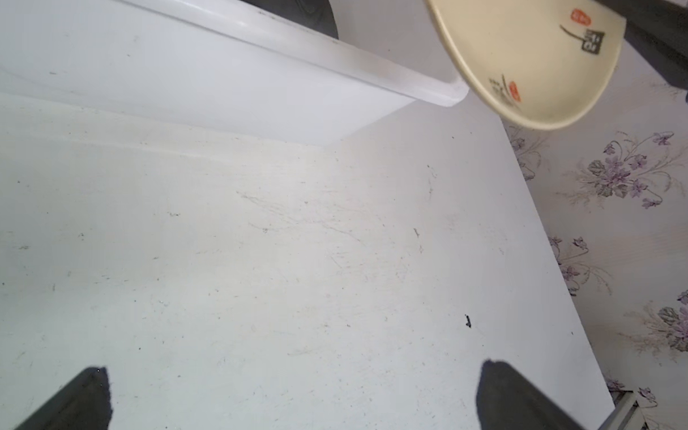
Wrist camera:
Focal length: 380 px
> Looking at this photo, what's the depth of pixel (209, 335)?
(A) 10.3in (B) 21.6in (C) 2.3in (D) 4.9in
A
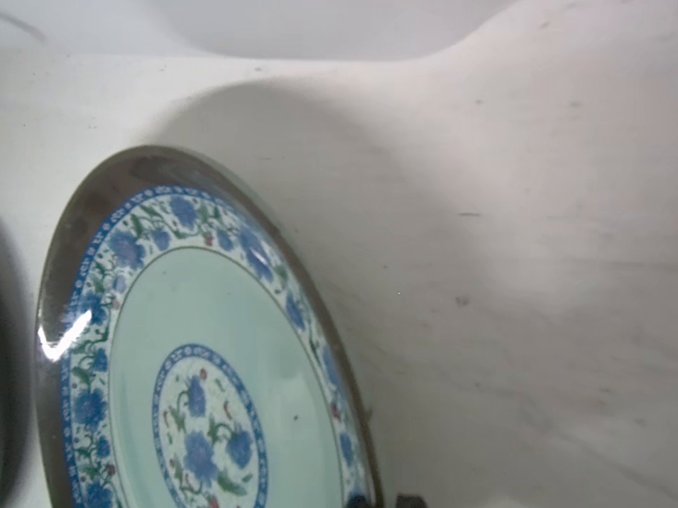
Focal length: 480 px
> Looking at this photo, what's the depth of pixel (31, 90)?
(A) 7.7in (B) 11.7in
A
